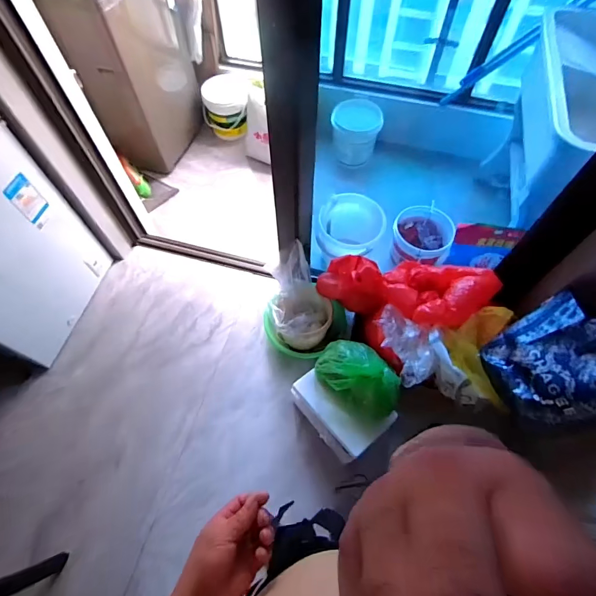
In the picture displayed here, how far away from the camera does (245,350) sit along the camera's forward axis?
156.3cm

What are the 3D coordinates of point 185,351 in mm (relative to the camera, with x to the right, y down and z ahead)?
(-482, 231, 1587)

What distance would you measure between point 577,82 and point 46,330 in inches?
95.64

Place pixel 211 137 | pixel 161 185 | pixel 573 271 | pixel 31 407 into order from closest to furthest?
pixel 573 271, pixel 31 407, pixel 161 185, pixel 211 137

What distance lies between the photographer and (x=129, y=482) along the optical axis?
53.60 inches

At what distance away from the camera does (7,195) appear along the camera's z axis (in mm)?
1176

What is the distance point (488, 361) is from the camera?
111.2 centimetres

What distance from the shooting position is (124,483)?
4.469 feet

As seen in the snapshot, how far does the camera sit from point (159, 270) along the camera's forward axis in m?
1.75

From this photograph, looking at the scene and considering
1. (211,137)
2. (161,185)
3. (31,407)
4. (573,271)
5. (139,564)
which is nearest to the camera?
(573,271)

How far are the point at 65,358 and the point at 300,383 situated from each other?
1.02 m

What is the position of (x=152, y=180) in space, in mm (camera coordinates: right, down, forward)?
(-777, -628, 1986)

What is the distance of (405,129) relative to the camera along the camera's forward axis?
1.97 metres

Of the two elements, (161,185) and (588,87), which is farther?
(161,185)

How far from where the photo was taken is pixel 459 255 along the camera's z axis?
5.106ft

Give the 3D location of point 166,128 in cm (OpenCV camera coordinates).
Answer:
(-67.9, -87.5, 191.5)

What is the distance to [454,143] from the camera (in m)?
1.97

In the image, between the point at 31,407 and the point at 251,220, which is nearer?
the point at 31,407

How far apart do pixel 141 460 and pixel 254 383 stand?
502 millimetres

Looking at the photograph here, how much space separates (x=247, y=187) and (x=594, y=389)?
1752 mm

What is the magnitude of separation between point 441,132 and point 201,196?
132.3cm

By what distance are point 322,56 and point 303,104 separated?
1.25 metres
